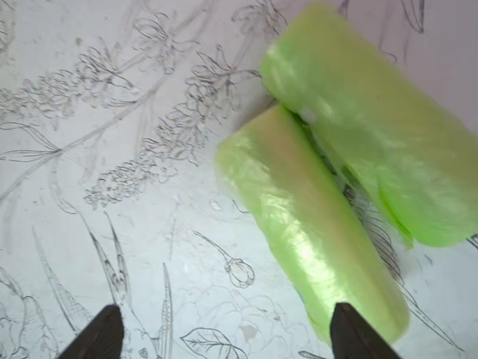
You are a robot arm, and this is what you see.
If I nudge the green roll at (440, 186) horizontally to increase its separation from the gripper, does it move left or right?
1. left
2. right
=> 2.
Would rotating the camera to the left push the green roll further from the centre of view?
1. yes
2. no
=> 1.
